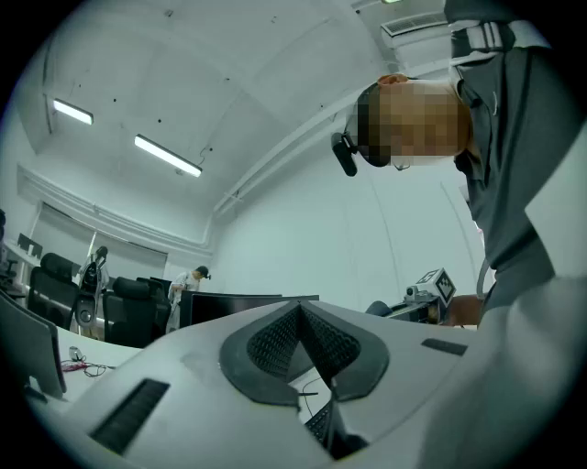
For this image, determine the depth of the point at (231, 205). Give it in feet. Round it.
~8 feet
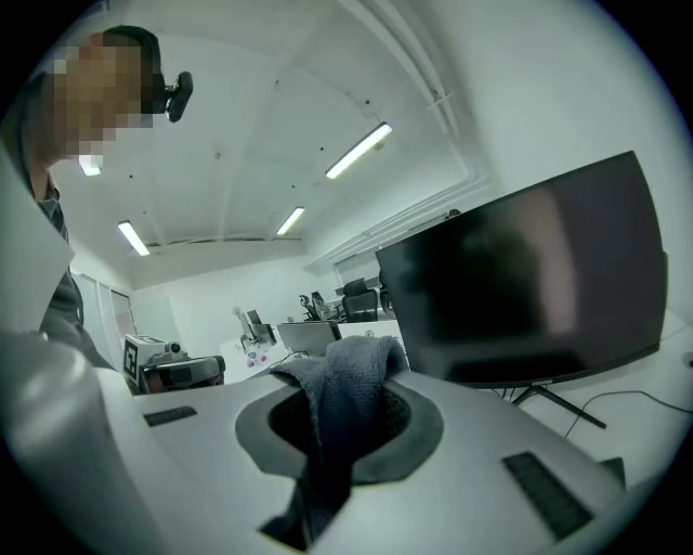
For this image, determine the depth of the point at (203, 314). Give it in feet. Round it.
~9 feet
